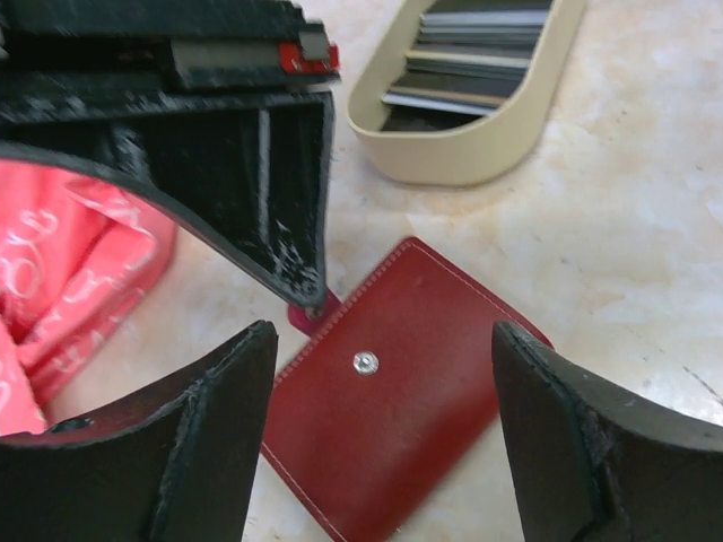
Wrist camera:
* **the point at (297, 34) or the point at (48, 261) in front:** the point at (297, 34)
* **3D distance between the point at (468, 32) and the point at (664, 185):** 14.9 cm
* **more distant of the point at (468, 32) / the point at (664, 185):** the point at (468, 32)
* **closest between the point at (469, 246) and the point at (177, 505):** the point at (177, 505)
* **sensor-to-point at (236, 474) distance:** 11.2 cm
